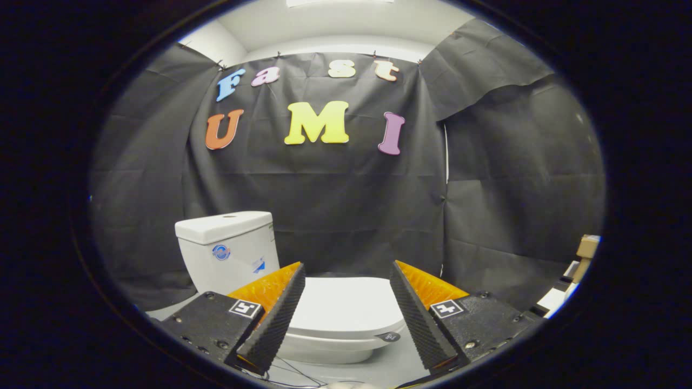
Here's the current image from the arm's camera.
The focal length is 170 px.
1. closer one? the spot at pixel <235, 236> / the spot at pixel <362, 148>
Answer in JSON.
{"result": "spot at pixel <235, 236>"}
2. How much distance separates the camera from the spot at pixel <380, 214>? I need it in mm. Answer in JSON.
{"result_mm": 1133}
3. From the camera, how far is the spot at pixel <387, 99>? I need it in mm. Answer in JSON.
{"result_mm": 1017}
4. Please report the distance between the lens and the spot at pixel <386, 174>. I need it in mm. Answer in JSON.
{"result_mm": 1097}
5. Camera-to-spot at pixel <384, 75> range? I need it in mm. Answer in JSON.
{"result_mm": 979}
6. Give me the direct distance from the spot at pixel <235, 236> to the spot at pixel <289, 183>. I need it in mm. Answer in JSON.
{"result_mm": 700}
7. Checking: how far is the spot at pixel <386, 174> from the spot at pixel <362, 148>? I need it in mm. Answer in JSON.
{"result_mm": 245}
